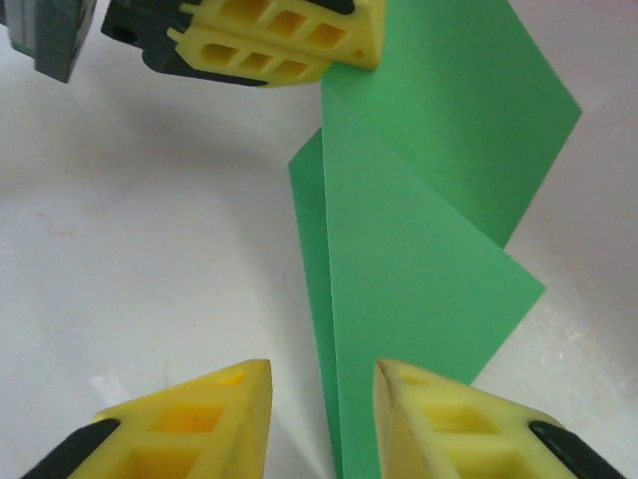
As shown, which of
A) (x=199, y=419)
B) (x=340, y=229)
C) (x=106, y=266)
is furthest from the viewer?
(x=106, y=266)

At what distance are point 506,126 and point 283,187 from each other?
9.8 centimetres

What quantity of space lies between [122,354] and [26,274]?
2.36 inches

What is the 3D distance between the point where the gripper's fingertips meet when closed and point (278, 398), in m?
0.057

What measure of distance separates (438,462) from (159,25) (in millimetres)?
103

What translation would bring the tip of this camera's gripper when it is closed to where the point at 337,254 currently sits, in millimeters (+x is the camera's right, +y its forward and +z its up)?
(5, 36, 29)

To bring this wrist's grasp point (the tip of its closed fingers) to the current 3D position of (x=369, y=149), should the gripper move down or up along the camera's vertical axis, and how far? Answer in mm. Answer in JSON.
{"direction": "up", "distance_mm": 64}

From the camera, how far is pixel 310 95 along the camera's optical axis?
196 millimetres

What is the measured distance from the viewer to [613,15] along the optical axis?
204 millimetres

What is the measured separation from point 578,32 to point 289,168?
167 mm

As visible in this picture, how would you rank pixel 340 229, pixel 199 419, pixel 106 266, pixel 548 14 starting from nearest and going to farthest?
1. pixel 199 419
2. pixel 340 229
3. pixel 106 266
4. pixel 548 14

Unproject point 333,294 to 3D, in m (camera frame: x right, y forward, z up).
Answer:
(0.005, 0.131, -0.018)

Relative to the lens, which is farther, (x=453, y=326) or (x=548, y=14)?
(x=548, y=14)

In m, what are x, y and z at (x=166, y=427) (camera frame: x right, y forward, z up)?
(-0.027, 0.070, -0.034)

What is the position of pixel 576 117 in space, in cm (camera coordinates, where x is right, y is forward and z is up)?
(12.1, 18.1, 5.7)

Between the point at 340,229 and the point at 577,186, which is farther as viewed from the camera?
the point at 577,186

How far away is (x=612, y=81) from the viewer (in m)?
0.188

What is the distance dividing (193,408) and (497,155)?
14.6 cm

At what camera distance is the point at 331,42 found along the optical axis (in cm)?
10.5

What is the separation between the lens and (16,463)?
139 mm

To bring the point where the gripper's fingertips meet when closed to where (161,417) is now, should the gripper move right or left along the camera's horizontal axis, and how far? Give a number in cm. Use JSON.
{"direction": "left", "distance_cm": 2.9}

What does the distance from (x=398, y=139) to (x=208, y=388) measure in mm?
101

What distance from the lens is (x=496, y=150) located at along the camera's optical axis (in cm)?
15.9

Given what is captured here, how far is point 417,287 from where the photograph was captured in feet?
0.437

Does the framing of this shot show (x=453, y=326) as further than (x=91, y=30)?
No

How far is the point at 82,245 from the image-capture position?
0.171m

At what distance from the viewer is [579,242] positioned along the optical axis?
158 mm
